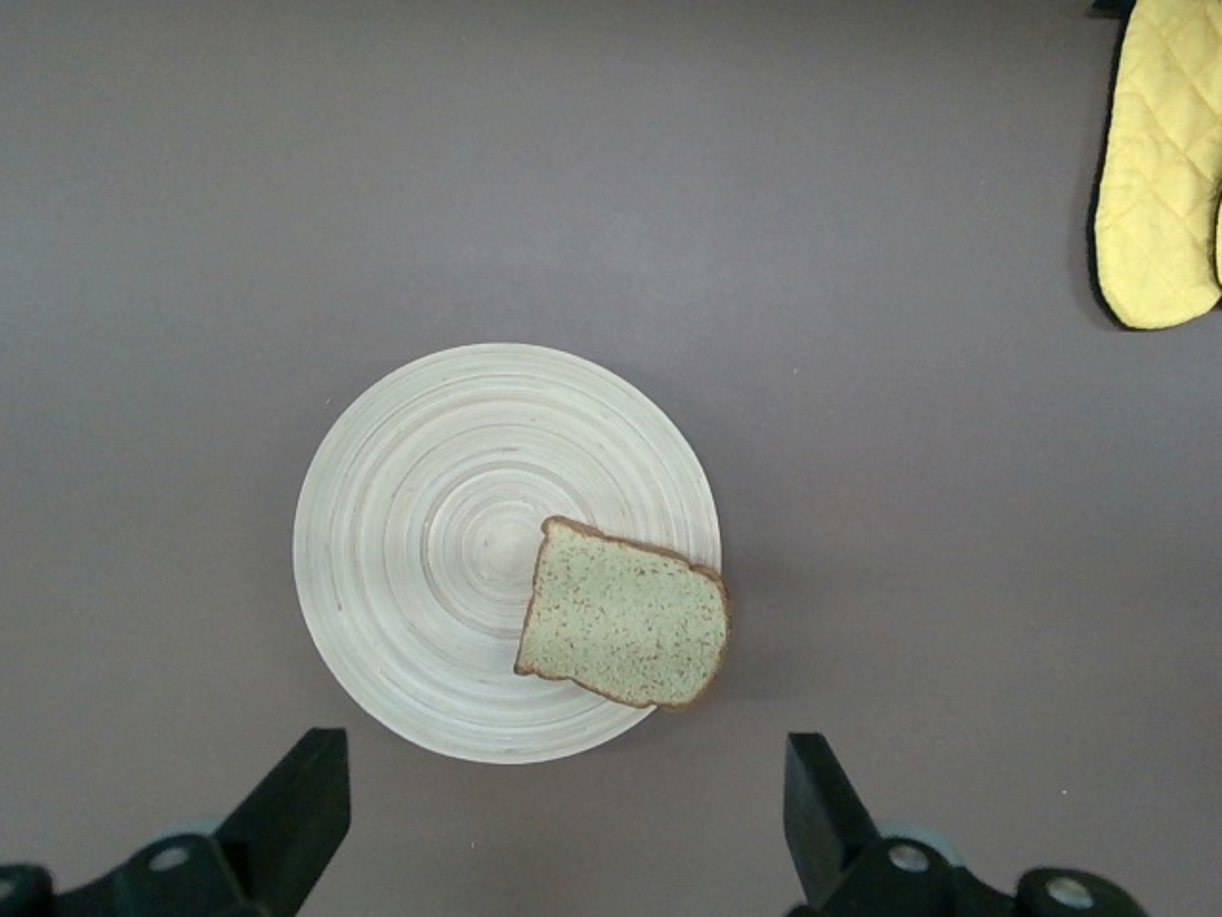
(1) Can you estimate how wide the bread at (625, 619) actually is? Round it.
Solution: Best guess: 5 in.
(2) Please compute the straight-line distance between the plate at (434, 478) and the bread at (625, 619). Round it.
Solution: I'd say 7 in.
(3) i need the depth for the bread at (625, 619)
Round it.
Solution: That's 20 in.
